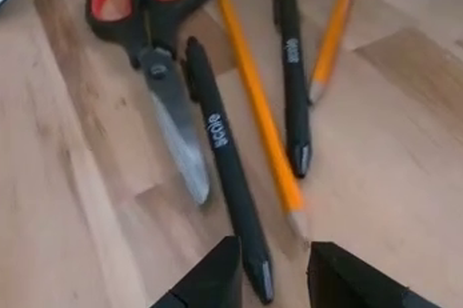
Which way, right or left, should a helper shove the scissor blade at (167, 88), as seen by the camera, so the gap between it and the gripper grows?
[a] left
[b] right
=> a
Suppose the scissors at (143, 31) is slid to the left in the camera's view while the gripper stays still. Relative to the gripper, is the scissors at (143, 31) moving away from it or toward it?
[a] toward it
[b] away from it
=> b
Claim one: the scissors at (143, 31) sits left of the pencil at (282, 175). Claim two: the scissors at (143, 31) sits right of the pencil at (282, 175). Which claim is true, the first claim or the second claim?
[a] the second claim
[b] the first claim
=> b
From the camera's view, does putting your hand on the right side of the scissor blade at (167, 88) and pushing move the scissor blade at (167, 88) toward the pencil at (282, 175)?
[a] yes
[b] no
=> b
